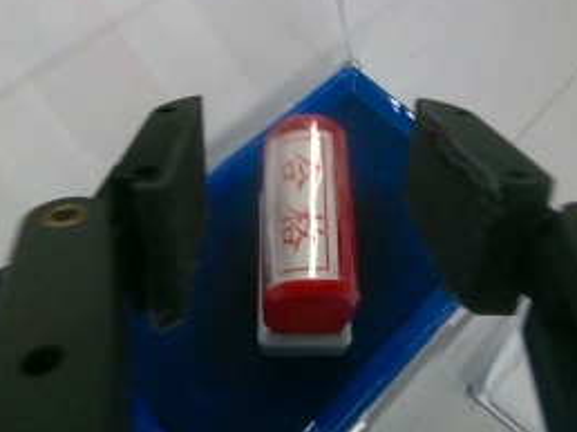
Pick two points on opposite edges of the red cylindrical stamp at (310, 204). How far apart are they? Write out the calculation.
Real size ≈ 5.3 cm
Edges: (310, 117), (310, 332)
Size in the image = 332 - 117 = 215 px
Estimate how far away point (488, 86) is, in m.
0.196
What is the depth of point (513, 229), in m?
0.077
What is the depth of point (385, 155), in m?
0.165
